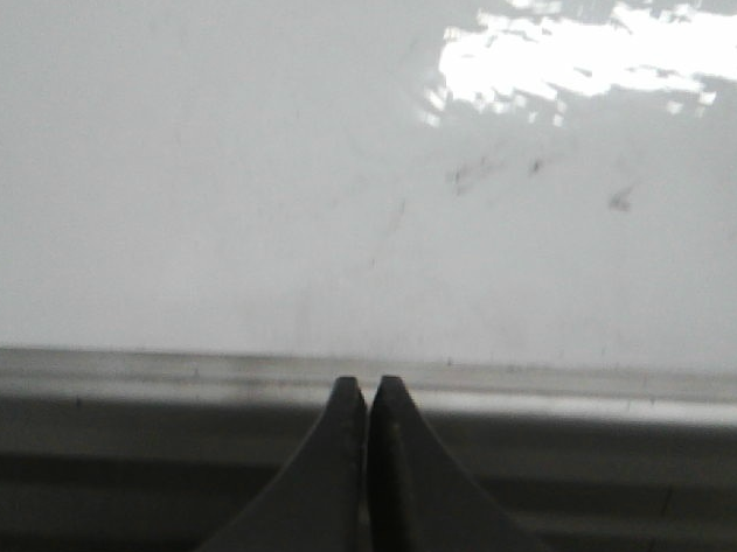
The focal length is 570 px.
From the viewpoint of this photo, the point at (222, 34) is 9.5 inches away.
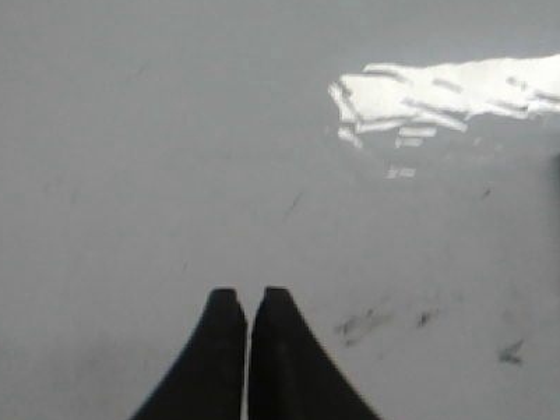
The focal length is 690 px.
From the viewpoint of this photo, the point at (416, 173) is 11.8 inches away.
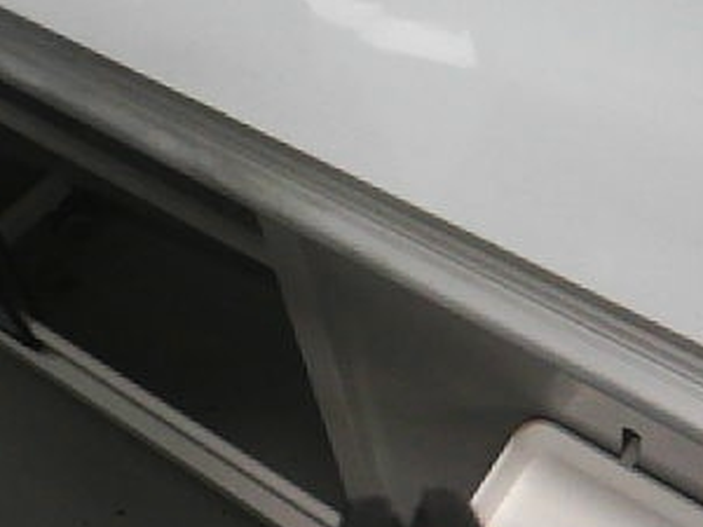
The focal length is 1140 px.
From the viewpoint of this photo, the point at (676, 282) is 9.9 inches away.
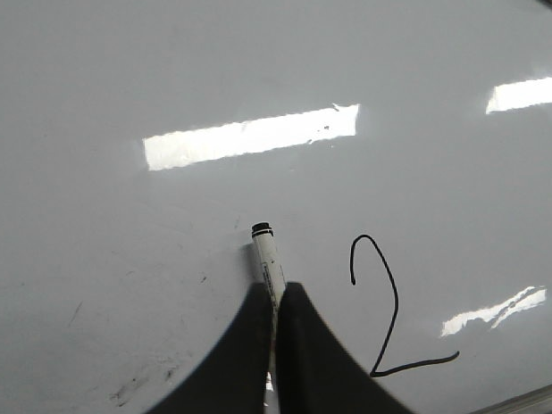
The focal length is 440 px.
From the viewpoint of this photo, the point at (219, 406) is 2.5 inches away.
